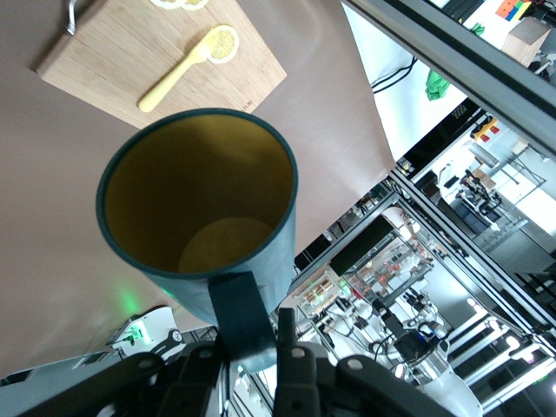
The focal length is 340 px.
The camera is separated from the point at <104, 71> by 43 centimeters.
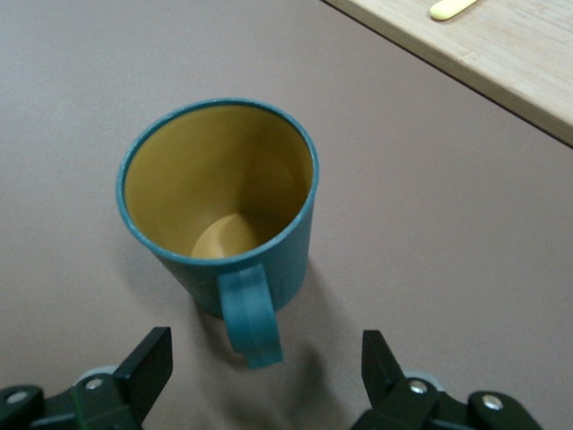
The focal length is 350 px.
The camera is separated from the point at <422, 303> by 21 centimeters.
